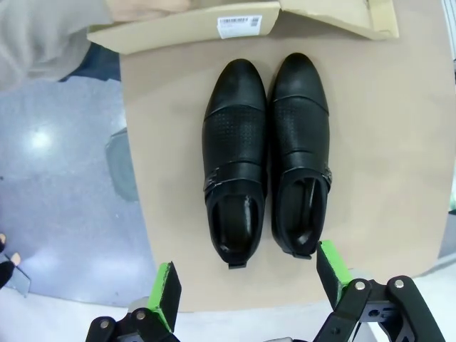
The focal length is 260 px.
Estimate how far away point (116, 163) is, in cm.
89.7
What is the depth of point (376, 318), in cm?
8.0
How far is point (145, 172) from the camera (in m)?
0.391
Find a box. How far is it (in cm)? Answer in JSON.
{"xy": [216, 19], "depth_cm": 25.1}
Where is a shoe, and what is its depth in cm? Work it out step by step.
Pixel: (235, 128)
Edges: (234, 60), (234, 268)
Span in pixels = 268 - 60 = 208 px
Real span ~ 27.2 cm
Depth = focal length * real span / span in pixels = 260 * 27.2 / 208 = 34.0 cm
